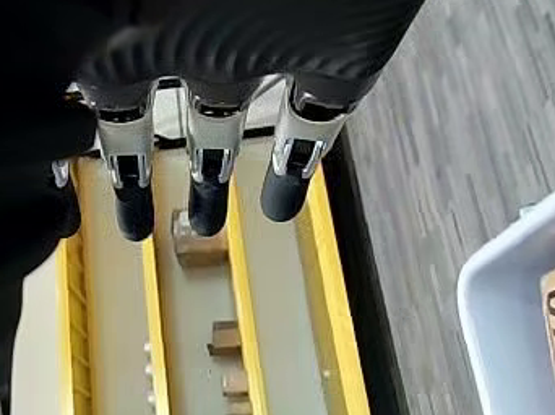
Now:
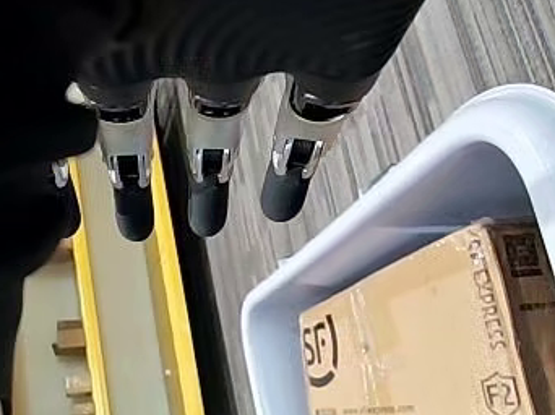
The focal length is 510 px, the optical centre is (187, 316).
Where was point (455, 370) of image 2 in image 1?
out of view
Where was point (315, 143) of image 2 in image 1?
on the gripper
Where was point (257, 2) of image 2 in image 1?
on the gripper
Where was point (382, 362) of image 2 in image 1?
out of view
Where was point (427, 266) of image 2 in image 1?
out of view
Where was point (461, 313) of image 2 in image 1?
out of view
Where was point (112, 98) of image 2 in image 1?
on the gripper
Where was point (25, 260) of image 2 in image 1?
on the gripper
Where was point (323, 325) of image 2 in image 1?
out of view
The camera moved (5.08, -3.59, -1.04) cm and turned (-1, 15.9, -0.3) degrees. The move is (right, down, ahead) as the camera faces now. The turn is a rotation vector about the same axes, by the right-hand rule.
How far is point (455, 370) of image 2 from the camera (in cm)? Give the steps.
Same point in image 1: out of view, so can't triangulate
Estimated depth ≈ 29.3 cm
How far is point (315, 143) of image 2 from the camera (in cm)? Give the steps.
Same point in image 1: it moves with the camera, so can't triangulate
Estimated depth ≈ 14.6 cm
